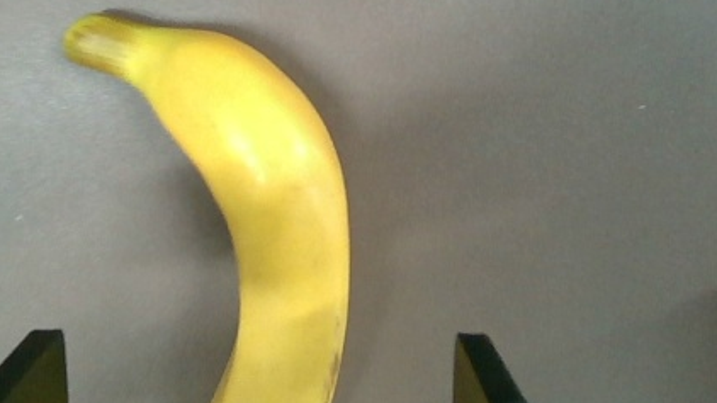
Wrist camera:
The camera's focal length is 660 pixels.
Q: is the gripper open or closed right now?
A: Open, jaws spread apart
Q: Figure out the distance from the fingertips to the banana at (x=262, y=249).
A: roughly 34 mm
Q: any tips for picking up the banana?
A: Grip gently around the middle to avoid bruising
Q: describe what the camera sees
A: A yellow banana lies on a plain grey surface, with the dark tips of the gripper's jaws visible at the bottom edge.
